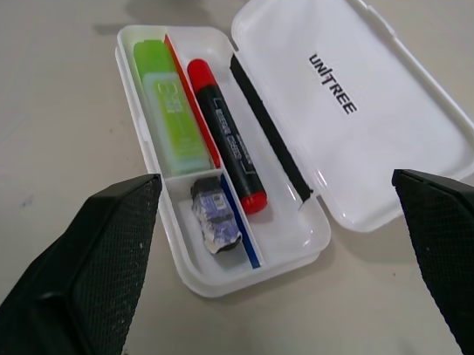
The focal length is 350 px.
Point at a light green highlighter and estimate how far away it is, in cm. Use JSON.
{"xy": [170, 105], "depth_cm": 22.7}
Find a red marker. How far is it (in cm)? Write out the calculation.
Pixel: (227, 134)
Opposite edges: (215, 140), (238, 130)
Size in the image = sqrt((238 - 215)^2 + (140 - 130)^2) = 25 px
Actual size: about 1.7 cm
Distance from the camera = focal length * actual size / size in the image = 350 * 1.7 / 25 = 23.8 cm
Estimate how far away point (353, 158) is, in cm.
21.5
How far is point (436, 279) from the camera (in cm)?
7.9
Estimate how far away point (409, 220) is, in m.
0.094
